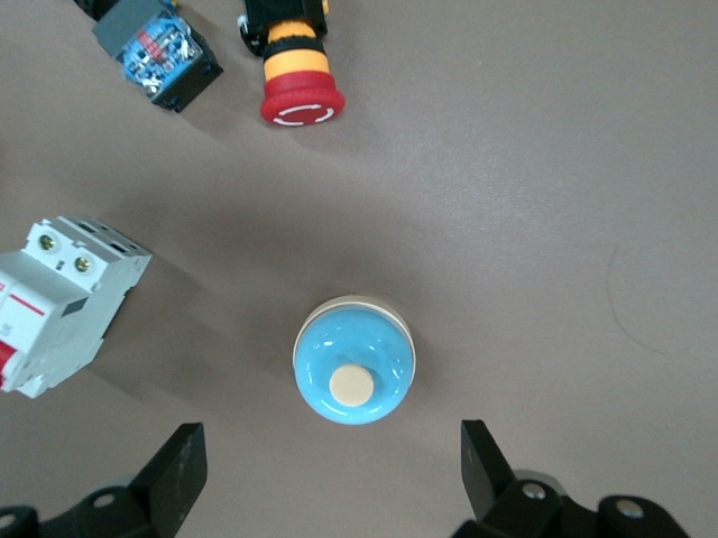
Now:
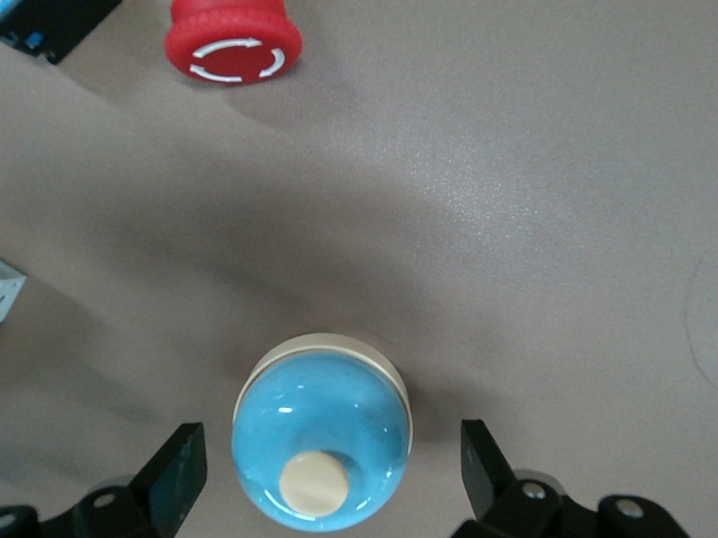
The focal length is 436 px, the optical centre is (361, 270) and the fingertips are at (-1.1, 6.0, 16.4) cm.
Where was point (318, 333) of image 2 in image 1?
[350, 295]
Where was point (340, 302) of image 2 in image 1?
[366, 273]
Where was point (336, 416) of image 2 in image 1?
[365, 346]
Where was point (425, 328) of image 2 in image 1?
[425, 292]
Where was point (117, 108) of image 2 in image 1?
[217, 140]
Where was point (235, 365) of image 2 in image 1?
[291, 319]
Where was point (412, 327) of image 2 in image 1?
[415, 292]
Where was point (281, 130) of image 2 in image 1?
[327, 155]
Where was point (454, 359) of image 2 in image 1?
[445, 313]
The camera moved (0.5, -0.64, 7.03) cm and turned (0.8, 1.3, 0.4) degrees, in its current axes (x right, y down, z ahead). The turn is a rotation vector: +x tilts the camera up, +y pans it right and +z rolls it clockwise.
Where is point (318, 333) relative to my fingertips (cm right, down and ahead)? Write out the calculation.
Match in image 1: (350, 295)
Lens distortion: small
Corrected for the turn = (350, 295) rotated by (-0.8, -1.3, -0.4) degrees = (340, 301)
Parallax in y = 301 - 333 = -32 px
Pixels from centre = 301 - 270 = 31 px
Depth = (focal length * move down - pixels from centre * move ahead) / parallax = (436 * (-0.64) - 31 * 7.03) / (-32) = (-279.04 - 217.93) / (-32) = -496.97 / (-32) = 15.5 cm
Right of the camera = (x - centre x) * depth / focal length = (318 - 361) * 15.5 / 436 = -1.5 cm
Down from the camera = (y - centre y) * depth / focal length = (333 - 270) * 15.5 / 436 = 2.2 cm
Offset = (right, down, depth) - fingertips = (-1.5, 2.2, 15.5) - (-1.1, 6.0, 16.4) = (-0.4, -3.8, -0.9) cm
Between the fingers? no
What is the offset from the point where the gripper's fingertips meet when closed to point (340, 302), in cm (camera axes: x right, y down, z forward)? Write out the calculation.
Match in image 1: (366, 273)
Lens distortion: small
Corrected for the turn = (366, 273) rotated by (-0.8, -1.3, -0.4) degrees = (356, 279)
Parallax in y = 279 - 302 = -23 px
Pixels from centre = 279 - 270 = 9 px
Depth = (focal length * move down - pixels from centre * move ahead) / parallax = (436 * (-0.64) - 9 * 7.03) / (-23) = (-279.04 - 63.27) / (-23) = -342.31 / (-23) = 14.9 cm
Right of the camera = (x - centre x) * depth / focal length = (340 - 361) * 14.9 / 436 = -0.7 cm
Down from the camera = (y - centre y) * depth / focal length = (302 - 270) * 14.9 / 436 = 1.1 cm
Offset = (right, down, depth) - fingertips = (-0.7, 1.1, 14.9) - (-1.1, 6.0, 16.4) = (0.4, -4.9, -1.5) cm
Between the fingers? no
